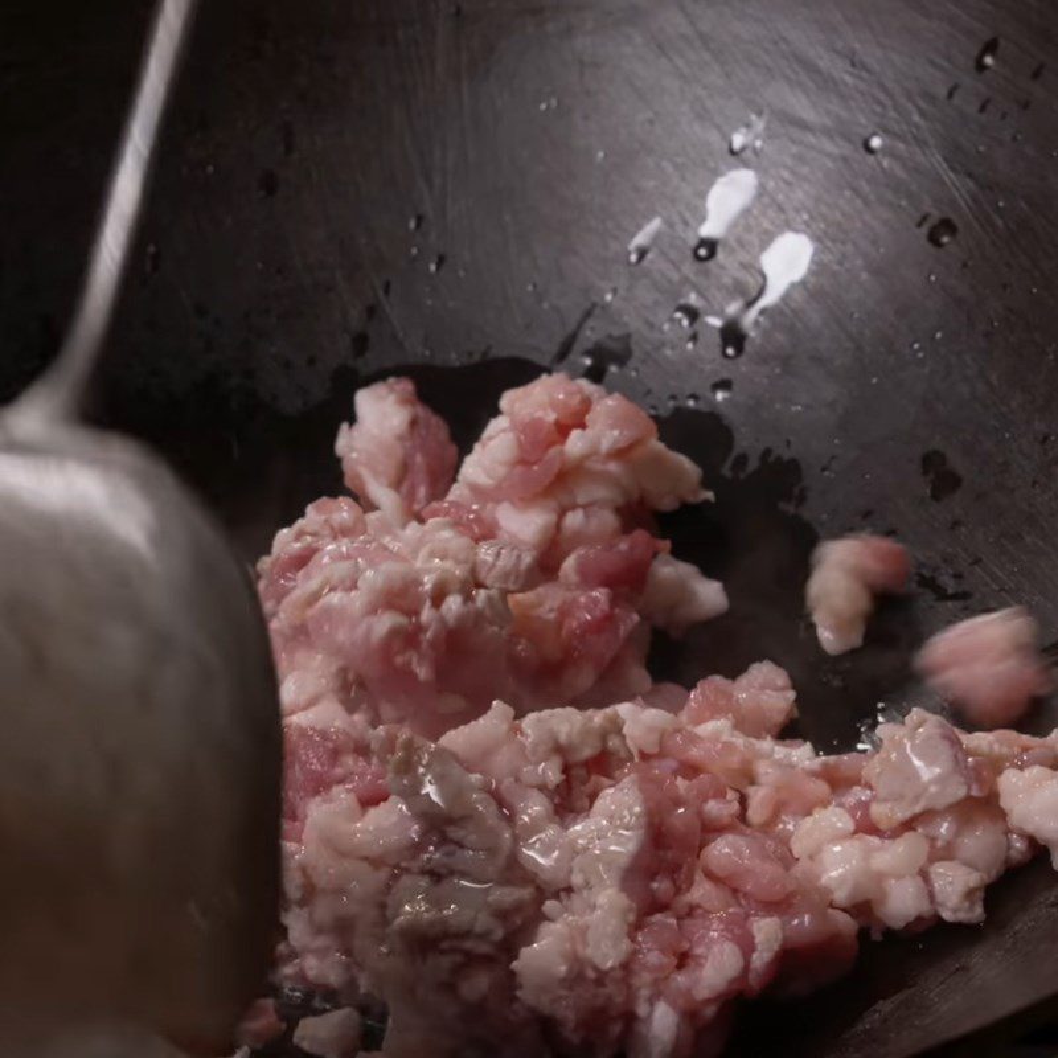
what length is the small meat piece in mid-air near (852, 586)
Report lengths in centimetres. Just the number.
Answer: 2.0
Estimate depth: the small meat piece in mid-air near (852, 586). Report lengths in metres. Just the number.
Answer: 0.363
